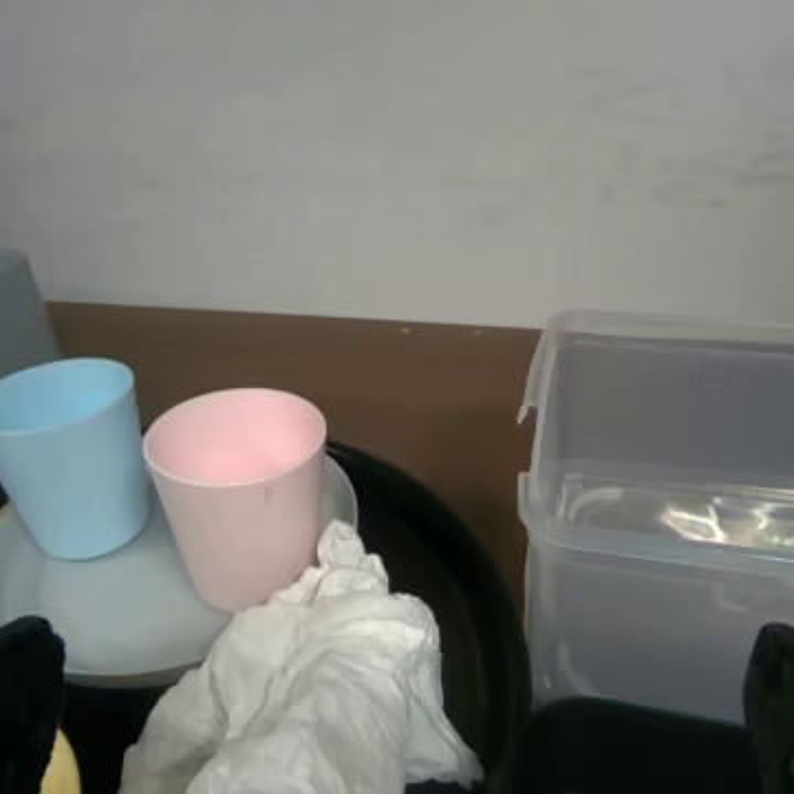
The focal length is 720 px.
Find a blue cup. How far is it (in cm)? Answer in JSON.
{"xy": [76, 437], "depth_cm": 32.1}
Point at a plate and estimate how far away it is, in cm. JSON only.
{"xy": [133, 620], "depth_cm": 33.1}
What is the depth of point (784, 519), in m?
0.382
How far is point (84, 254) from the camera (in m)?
0.690
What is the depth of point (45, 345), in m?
0.541
